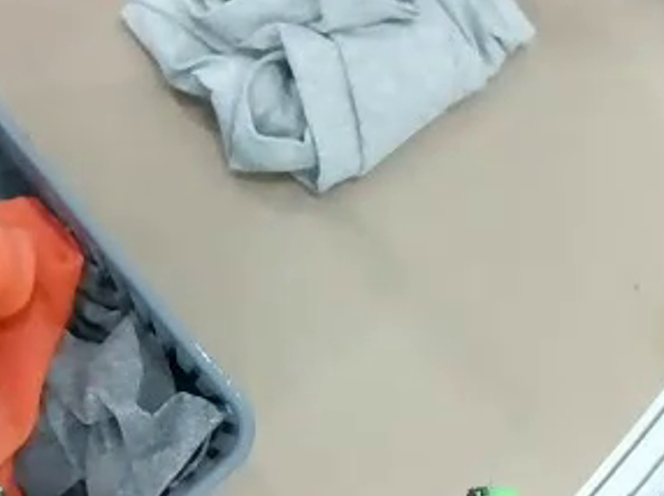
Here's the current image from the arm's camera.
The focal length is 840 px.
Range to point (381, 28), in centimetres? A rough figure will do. Approx. 50 cm.
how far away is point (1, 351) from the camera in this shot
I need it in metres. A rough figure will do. Approx. 0.36 m.
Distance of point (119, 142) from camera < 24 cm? No.
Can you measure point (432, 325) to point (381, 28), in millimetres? Approx. 183 mm.
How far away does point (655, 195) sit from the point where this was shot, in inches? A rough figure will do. Approx. 22 in.
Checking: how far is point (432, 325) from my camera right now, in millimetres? Approx. 520 mm.
